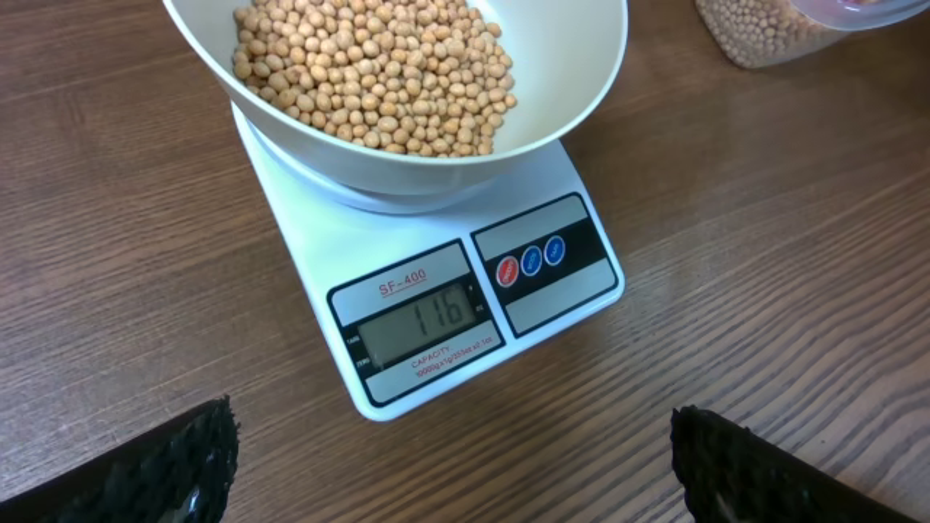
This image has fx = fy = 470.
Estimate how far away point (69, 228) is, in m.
0.205
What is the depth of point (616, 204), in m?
0.282
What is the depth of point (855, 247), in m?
0.322
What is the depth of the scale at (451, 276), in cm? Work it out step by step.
True size ≈ 14.9 cm
Edge pixels: (297, 269), (562, 151)
Size in the image = √((562 − 297)² + (269 − 151)²) = 290 px
Distance from the camera = focal length × true size ÷ size in the image = 470 × 14.9 ÷ 290 = 24.1 cm
